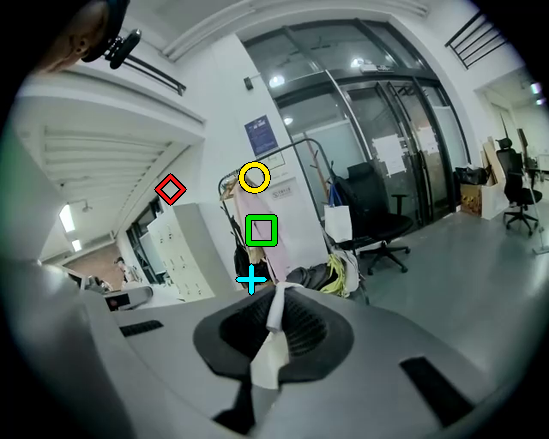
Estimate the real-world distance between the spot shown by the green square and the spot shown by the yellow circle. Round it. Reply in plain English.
Just about 0.8 m.
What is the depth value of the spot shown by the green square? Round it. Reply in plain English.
I'd estimate 1.1 m.
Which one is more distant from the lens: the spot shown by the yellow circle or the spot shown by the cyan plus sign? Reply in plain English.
That would be the spot shown by the yellow circle.
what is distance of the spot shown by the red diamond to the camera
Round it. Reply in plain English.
1.9 m.
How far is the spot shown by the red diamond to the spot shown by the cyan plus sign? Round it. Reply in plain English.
Close to 2.1 m.
